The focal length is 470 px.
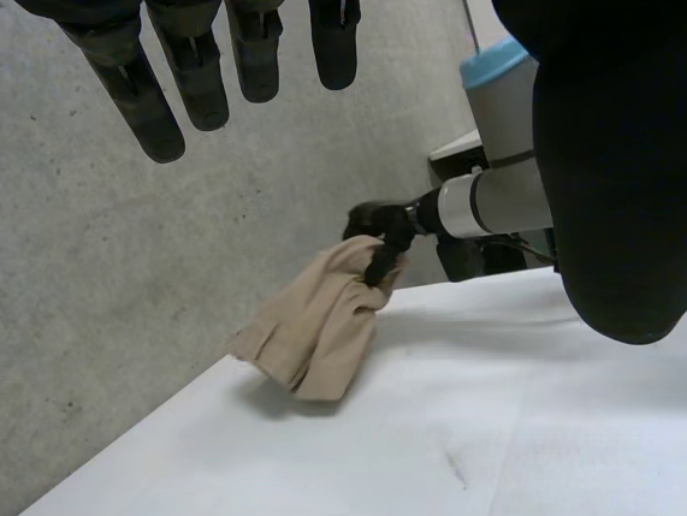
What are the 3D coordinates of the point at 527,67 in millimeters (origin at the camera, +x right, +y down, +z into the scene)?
(150, -155, 383)

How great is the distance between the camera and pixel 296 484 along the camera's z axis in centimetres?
41.1

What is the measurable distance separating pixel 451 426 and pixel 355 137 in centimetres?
102.5

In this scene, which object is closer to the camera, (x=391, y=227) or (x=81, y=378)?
(x=391, y=227)

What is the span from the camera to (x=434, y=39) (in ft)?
6.573

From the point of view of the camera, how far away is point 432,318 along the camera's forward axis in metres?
0.651

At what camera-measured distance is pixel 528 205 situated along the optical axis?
1.360 ft

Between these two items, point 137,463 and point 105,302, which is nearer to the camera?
point 137,463

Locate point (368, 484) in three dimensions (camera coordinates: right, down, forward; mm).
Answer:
(21, 184, 379)

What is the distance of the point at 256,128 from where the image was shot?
100.3 centimetres

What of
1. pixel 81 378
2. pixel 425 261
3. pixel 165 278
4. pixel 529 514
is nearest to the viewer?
pixel 529 514

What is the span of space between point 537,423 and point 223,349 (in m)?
0.590

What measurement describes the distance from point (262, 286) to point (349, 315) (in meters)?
0.459

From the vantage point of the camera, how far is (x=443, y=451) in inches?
15.13

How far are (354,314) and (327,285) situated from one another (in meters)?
0.045

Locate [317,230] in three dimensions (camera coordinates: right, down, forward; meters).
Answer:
(-0.062, -0.065, 1.115)

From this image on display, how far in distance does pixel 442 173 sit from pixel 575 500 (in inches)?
63.92

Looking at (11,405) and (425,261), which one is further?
(425,261)

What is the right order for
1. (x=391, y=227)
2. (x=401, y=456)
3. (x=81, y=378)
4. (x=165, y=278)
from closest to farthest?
1. (x=401, y=456)
2. (x=391, y=227)
3. (x=81, y=378)
4. (x=165, y=278)

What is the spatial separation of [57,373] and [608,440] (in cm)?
62.9

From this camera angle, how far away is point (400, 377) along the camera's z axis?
0.530 metres

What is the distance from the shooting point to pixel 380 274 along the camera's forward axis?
21.16 inches

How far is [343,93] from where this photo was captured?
130.7 centimetres
